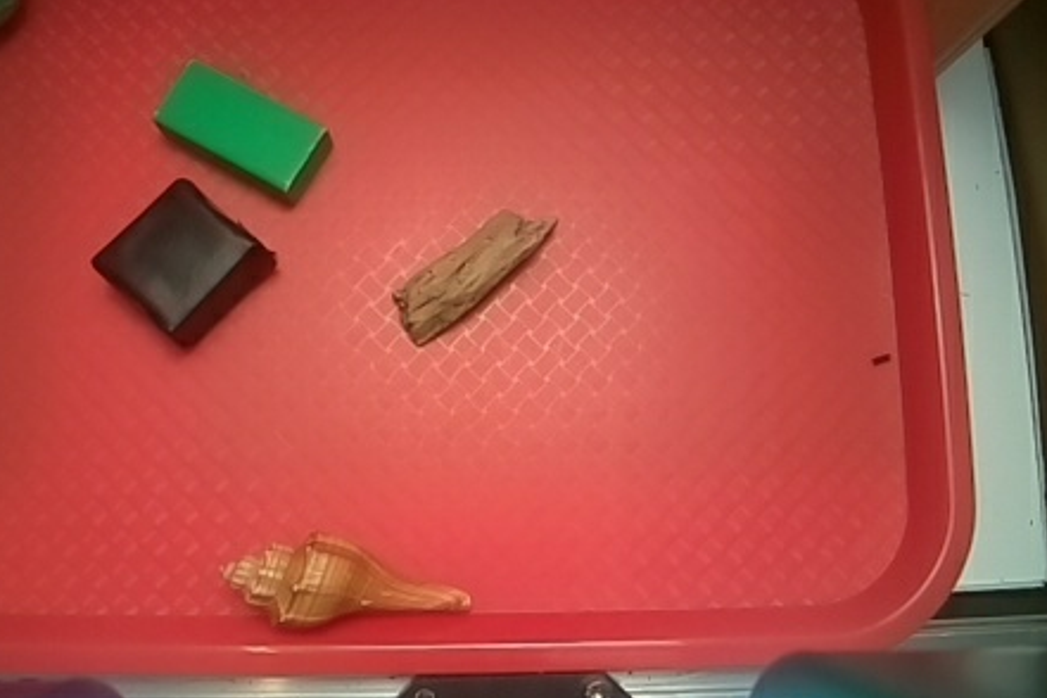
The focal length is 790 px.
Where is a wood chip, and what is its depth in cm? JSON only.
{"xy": [473, 278], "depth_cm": 30.0}
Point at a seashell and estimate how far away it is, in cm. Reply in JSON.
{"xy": [338, 580], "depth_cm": 27.5}
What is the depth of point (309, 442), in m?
0.303
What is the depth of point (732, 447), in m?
0.301
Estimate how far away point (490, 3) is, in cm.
32.2
